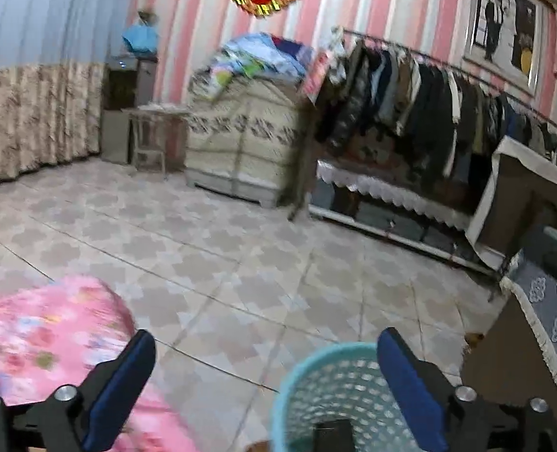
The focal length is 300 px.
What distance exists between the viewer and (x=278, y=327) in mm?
1041

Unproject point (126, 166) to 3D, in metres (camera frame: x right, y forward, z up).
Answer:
(-1.340, 2.370, 0.554)

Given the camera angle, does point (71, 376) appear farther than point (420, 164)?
No

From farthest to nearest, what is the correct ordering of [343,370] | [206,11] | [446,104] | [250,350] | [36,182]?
1. [206,11]
2. [36,182]
3. [446,104]
4. [250,350]
5. [343,370]

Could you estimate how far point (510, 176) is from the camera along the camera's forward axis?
137.0cm

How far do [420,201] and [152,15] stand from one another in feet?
9.12

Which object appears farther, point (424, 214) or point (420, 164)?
point (424, 214)

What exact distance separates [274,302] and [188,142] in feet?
4.67

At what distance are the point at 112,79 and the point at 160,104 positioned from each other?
0.57 m

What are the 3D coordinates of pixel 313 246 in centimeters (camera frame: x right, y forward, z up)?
(19.8, 168.9, -11.8)

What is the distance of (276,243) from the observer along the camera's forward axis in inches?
64.32

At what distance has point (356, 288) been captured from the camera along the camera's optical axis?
1.39m

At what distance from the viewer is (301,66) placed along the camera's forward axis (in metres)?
1.79

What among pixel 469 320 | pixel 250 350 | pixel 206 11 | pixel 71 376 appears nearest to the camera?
pixel 71 376

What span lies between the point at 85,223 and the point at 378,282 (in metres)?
1.61

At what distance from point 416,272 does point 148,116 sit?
2387 mm

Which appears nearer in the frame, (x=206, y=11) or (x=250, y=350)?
(x=250, y=350)

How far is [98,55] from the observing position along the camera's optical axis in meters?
2.05

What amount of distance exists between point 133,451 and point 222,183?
1.97 meters

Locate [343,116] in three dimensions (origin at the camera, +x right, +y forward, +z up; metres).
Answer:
(0.385, 1.652, 0.651)

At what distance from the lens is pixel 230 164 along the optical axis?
1991 millimetres

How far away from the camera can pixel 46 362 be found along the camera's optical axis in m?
0.23

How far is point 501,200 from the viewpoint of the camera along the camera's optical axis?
1.43 m
